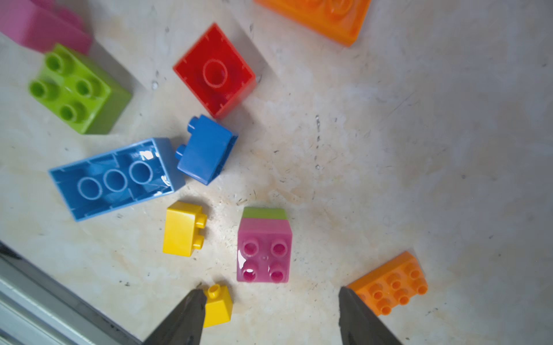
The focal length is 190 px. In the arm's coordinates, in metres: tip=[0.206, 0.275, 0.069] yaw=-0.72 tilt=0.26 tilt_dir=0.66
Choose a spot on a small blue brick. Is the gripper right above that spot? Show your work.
Small blue brick: at (202, 156)
Where the gripper would land: (272, 269)
Offset right in the picture ≈ -0.038 m
Offset up in the picture ≈ 0.060 m
Picture right, in the arm's axes = (cos(yaw), sin(yaw)) = (cos(-0.72), sin(-0.72)) = (0.752, -0.659)
Picture up, in the arm's axes = (-sin(yaw), cos(yaw)) = (0.659, 0.752)
Move = offset right × picture right + offset up × picture up = -0.038 × (0.752, -0.659) + 0.060 × (0.659, 0.752) = (0.011, 0.070) m
New position = tip + move = (0.206, 0.275) + (0.011, 0.070) = (0.217, 0.345) m
Length of the move = √(0.011² + 0.070²) = 0.071 m
Lined up (within 0.02 m)? 0.071 ≥ 0.02, so no
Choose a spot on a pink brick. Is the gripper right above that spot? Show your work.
Pink brick: at (263, 235)
Where the gripper would land: (272, 269)
Offset right in the picture ≈ -0.004 m
Offset up in the picture ≈ 0.019 m
Picture right, in the arm's axes = (cos(yaw), sin(yaw)) = (cos(-0.72), sin(-0.72)) = (0.752, -0.659)
Picture up, in the arm's axes = (-sin(yaw), cos(yaw)) = (0.659, 0.752)
Move = offset right × picture right + offset up × picture up = -0.004 × (0.752, -0.659) + 0.019 × (0.659, 0.752) = (0.010, 0.017) m
New position = tip + move = (0.206, 0.275) + (0.010, 0.017) = (0.216, 0.292) m
Length of the move = √(0.010² + 0.017²) = 0.01972 m
Lined up (within 0.02 m)? 0.01972 < 0.02, so yes
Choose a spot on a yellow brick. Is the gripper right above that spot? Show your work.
Yellow brick: at (187, 219)
Where the gripper would land: (272, 269)
Offset right in the picture ≈ -0.056 m
Offset up in the picture ≈ 0.020 m
Picture right, in the arm's axes = (cos(yaw), sin(yaw)) = (cos(-0.72), sin(-0.72)) = (0.752, -0.659)
Picture up, in the arm's axes = (-sin(yaw), cos(yaw)) = (0.659, 0.752)
Move = offset right × picture right + offset up × picture up = -0.056 × (0.752, -0.659) + 0.020 × (0.659, 0.752) = (-0.029, 0.052) m
New position = tip + move = (0.206, 0.275) + (-0.029, 0.052) = (0.177, 0.327) m
Length of the move = √((-0.029)² + 0.052²) = 0.060 m
Lined up (within 0.02 m)? 0.060 ≥ 0.02, so no
